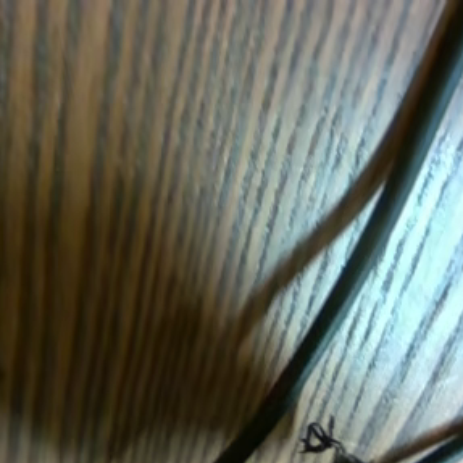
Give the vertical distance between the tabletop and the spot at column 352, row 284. about 0 mm
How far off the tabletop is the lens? about 78 mm
